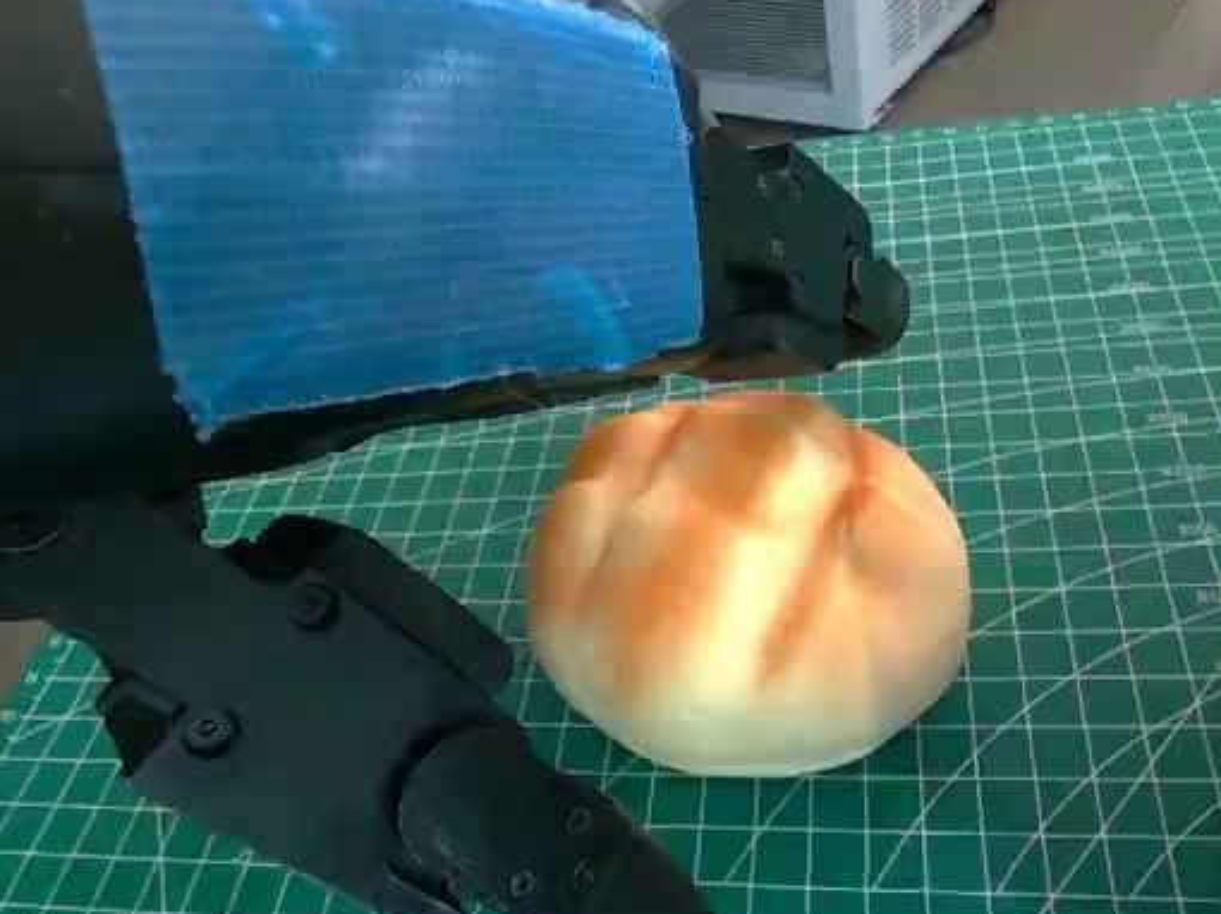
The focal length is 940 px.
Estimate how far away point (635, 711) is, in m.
0.145
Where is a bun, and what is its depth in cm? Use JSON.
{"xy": [745, 575], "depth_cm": 14.5}
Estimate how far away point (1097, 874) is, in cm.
14.7
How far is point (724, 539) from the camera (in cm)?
14.8
